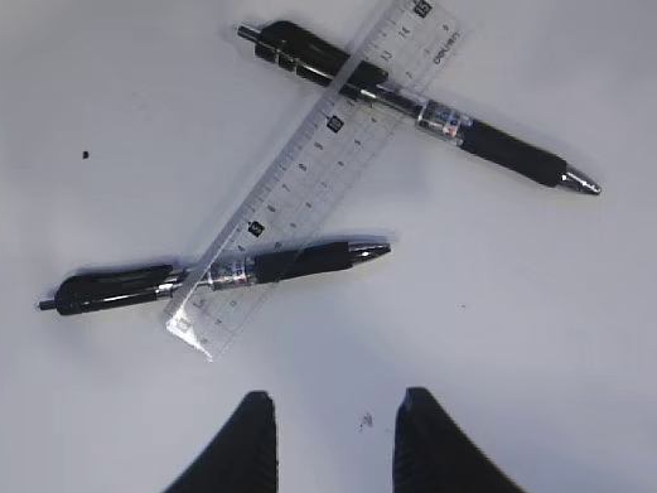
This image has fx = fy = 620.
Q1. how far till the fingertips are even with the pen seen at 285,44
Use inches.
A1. Around 5.6 inches.

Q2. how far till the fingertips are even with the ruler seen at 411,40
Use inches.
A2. Around 5.3 inches.

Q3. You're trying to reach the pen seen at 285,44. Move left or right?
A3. Left.

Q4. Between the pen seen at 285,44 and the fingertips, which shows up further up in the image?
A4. The pen seen at 285,44.

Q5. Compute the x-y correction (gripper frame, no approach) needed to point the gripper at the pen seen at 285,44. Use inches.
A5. Left by 0.5 inches, then up by 2.2 inches.

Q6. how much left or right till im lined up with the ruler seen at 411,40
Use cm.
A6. Right by 3.2 centimetres.

